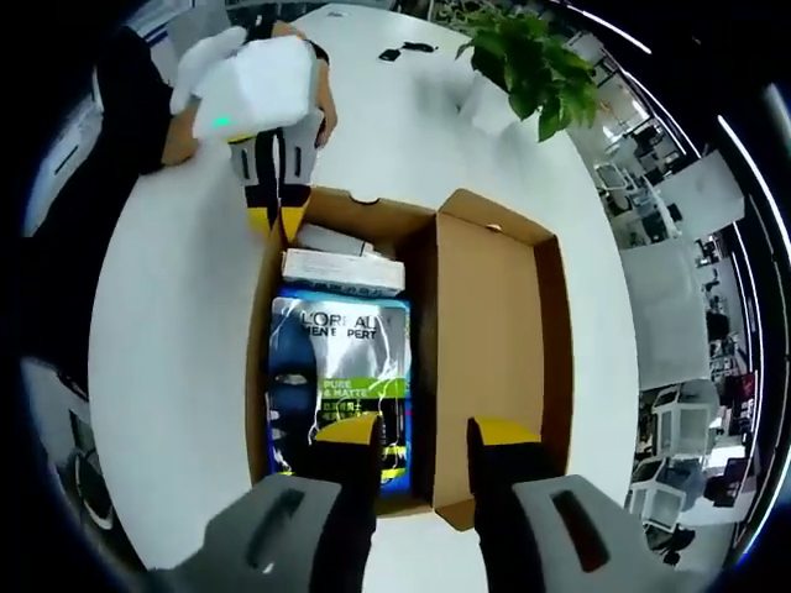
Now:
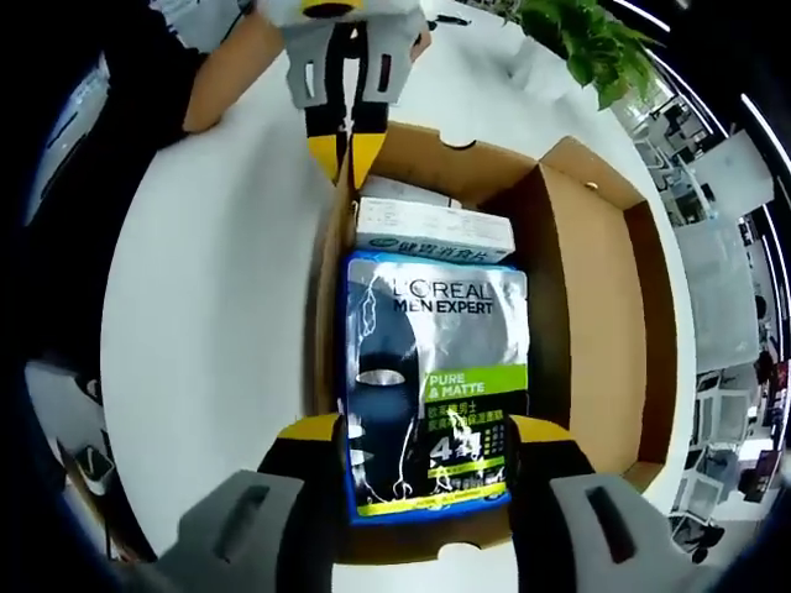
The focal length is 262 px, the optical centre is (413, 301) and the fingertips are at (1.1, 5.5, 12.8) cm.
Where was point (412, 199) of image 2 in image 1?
[328, 247]
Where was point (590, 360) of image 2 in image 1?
[464, 377]
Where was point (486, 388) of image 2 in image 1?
[367, 393]
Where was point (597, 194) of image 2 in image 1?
[502, 234]
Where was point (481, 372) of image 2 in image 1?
[363, 381]
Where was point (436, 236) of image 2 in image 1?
[340, 279]
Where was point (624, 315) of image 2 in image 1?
[518, 340]
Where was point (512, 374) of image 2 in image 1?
[389, 385]
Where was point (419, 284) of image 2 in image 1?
[320, 316]
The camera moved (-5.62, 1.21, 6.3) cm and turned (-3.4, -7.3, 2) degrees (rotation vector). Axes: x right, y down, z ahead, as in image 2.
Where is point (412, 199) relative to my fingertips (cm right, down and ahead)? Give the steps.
Match in image 1: (328, 247)
Lens distortion: too large to triangulate
Depth: about 21.6 cm
Right of the camera: about -0.1 cm
Down from the camera: about -8.9 cm
From the fingertips = (right, down, depth) - fingertips = (-0.1, -8.9, 21.6) - (1.1, 5.5, 12.8) = (-1.2, -14.4, 8.8) cm
Between the fingers? no
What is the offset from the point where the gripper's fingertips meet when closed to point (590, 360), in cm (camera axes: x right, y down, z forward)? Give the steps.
Match in image 1: (464, 377)
Lens distortion: too large to triangulate
Depth: about 16.3 cm
Right of the camera: about 13.5 cm
Down from the camera: about 4.5 cm
From the fingertips = (right, down, depth) - fingertips = (13.5, 4.5, 16.3) - (1.1, 5.5, 12.8) = (12.4, -1.0, 3.5) cm
Between the fingers? no
